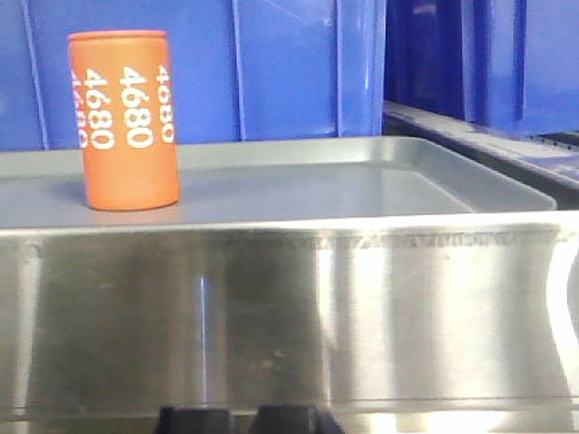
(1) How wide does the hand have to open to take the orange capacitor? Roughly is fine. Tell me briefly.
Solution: Around 5cm across.
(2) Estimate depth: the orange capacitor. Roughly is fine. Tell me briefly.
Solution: Roughly 31cm from the viewpoint.
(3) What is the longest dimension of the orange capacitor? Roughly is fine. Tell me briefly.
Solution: close to 8cm
